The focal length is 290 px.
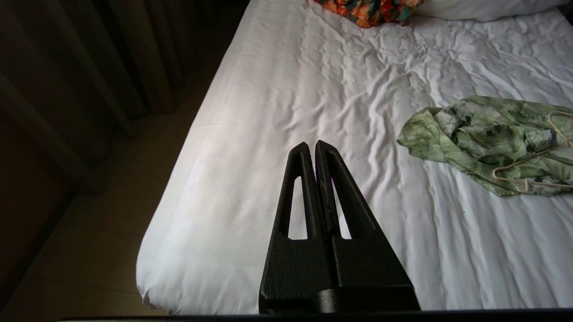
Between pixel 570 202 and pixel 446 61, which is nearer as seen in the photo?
pixel 570 202

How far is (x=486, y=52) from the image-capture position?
90.2 cm

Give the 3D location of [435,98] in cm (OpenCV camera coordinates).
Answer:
(39.9, -17.7, 77.2)

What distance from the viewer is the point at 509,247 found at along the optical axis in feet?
1.747

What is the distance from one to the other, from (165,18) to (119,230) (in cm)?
95.5

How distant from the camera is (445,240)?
0.533 meters

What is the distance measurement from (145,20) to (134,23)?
1.76 inches

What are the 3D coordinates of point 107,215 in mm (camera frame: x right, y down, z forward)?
(-770, 221, 1231)

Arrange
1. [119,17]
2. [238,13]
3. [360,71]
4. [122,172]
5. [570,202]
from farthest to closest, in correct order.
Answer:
[238,13] → [122,172] → [119,17] → [360,71] → [570,202]

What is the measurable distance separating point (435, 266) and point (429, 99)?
1.499ft

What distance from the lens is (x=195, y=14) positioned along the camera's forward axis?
5.648 feet

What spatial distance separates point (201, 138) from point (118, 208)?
33.43 inches

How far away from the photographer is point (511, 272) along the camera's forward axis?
1.653ft

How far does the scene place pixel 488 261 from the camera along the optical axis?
1.682 feet

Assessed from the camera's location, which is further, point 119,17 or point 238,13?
point 238,13

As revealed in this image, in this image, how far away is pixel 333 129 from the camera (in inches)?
26.89

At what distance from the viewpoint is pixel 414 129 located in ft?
2.219

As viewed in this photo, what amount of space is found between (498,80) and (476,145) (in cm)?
35.8

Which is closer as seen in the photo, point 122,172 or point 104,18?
point 104,18

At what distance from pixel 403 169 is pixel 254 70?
466 millimetres

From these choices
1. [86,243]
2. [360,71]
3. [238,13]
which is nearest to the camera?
[360,71]

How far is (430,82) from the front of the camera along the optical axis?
806mm

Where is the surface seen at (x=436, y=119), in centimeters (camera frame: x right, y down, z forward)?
(35.2, -10.5, 67.6)
